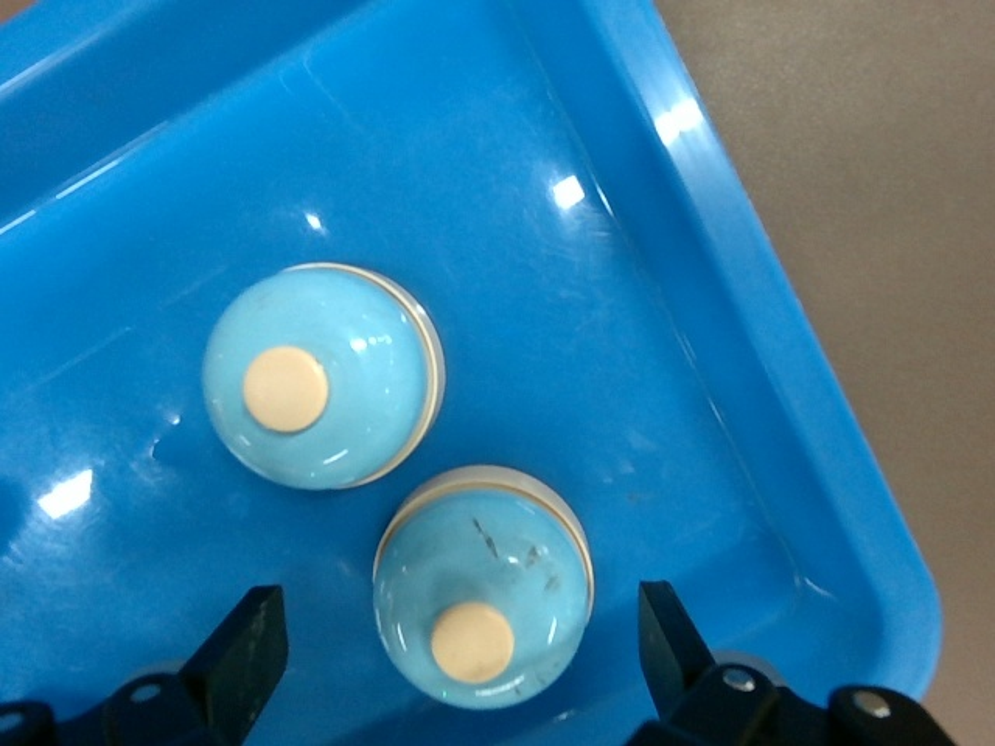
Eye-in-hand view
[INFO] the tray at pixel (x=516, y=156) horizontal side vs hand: right
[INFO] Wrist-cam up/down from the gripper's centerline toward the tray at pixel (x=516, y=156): up
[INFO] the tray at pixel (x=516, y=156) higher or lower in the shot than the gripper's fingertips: higher
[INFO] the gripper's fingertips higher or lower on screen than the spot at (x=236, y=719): higher
